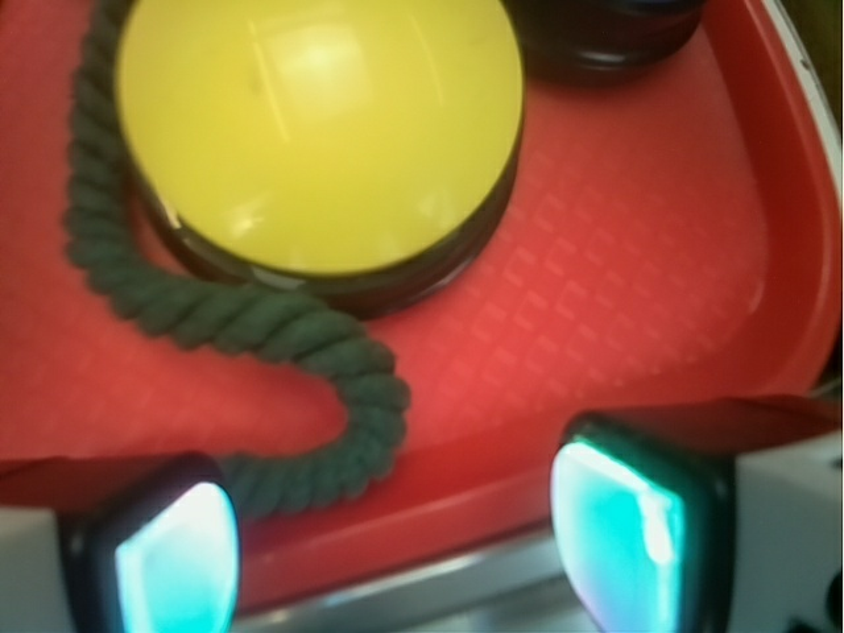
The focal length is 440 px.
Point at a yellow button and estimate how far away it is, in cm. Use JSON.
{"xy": [323, 137], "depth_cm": 7.1}
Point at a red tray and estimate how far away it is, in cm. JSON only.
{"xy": [661, 267], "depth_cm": 11.6}
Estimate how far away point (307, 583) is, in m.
0.089
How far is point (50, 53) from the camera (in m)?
0.099
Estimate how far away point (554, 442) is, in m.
0.102
